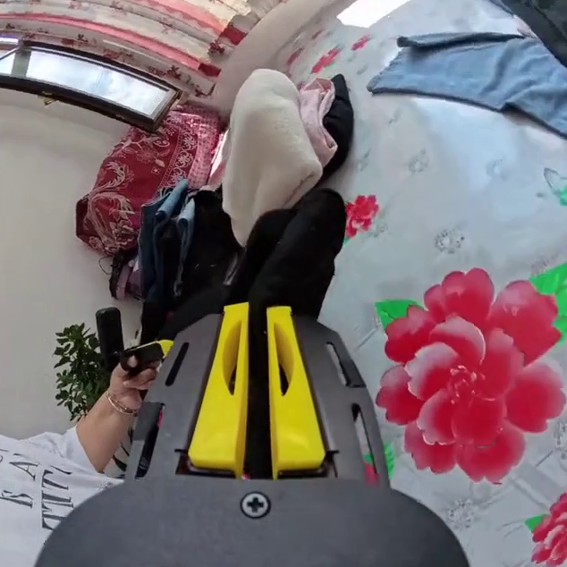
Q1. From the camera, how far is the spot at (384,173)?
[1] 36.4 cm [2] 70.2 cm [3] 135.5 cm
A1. [1]

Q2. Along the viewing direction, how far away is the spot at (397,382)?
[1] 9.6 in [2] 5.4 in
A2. [1]

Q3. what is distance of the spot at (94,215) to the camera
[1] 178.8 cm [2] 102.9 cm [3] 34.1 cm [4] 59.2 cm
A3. [2]

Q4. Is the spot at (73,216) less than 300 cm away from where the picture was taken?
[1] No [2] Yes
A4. [2]

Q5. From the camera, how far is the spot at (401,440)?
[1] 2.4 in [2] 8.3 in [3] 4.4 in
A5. [2]

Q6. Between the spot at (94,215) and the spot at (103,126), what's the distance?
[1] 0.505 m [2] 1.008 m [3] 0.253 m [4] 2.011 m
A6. [2]

